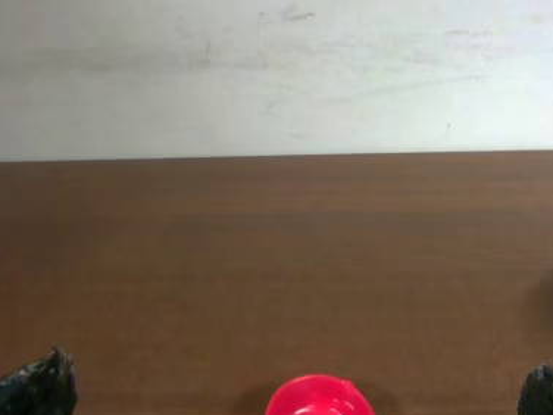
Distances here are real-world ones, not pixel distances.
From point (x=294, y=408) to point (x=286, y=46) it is 429 millimetres.
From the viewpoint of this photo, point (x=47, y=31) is 592 millimetres away.
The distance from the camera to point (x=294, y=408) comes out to 265 millimetres.
